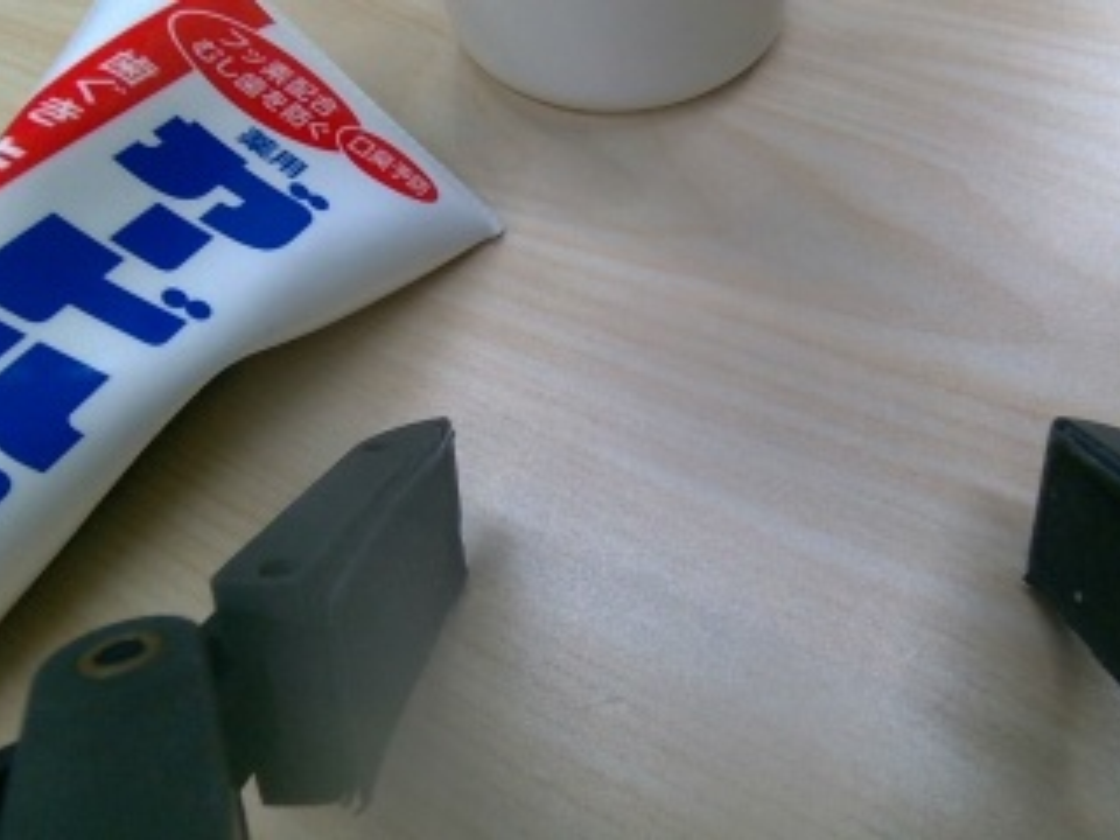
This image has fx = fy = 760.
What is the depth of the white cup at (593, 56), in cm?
14.5
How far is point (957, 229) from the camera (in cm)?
13.4
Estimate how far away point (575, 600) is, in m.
0.103
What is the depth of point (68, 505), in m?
0.084
